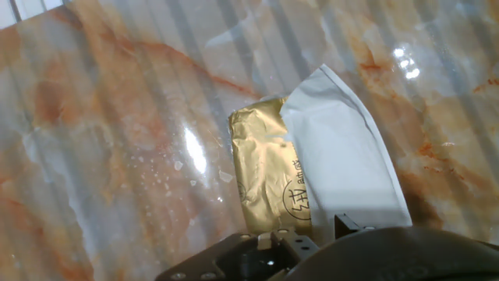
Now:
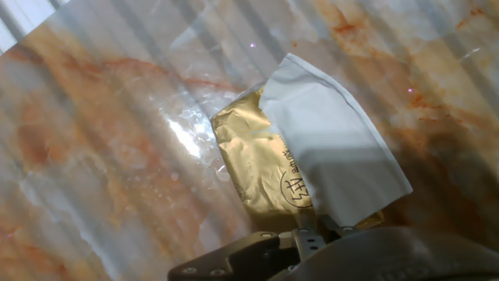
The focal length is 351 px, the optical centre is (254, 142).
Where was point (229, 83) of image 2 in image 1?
[252, 89]
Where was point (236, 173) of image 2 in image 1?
[242, 172]
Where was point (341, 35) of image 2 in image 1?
[366, 72]
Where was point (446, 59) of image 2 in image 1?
[458, 117]
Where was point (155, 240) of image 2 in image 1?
[142, 224]
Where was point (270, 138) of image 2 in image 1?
[283, 145]
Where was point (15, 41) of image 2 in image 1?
[61, 3]
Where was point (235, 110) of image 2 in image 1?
[256, 110]
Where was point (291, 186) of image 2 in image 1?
[294, 196]
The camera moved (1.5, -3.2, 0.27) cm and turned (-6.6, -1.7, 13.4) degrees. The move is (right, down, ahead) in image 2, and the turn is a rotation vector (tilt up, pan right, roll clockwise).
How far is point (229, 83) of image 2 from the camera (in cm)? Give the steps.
Same point in image 1: (252, 89)
Lens distortion: small
With the camera's turn undone = (252, 89) rotated by (6.6, 1.7, -13.4) degrees = (245, 48)
Disparity in y = 48 - 83 = -35 px
Pixels from centre = 48 - 142 = -94 px
Depth = (focal length × move down - pixels from centre × move ahead) / disparity = (351 × (-3.2) - (-94) × 0.27) / (-35) = (-1123.2 - (-25.38)) / (-35) = -1097.82 / (-35) = 31.4 cm
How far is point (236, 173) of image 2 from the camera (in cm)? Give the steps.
Same point in image 1: (242, 172)
Lens distortion: small
With the camera's turn undone = (242, 172) rotated by (6.6, 1.7, -13.4) degrees = (255, 133)
Disparity in y = 133 - 173 = -40 px
Pixels from centre = 133 - 142 = -9 px
Depth = (focal length × move down - pixels from centre × move ahead) / disparity = (351 × (-3.2) - (-9) × 0.27) / (-40) = (-1123.2 - (-2.43)) / (-40) = -1120.77 / (-40) = 28.0 cm
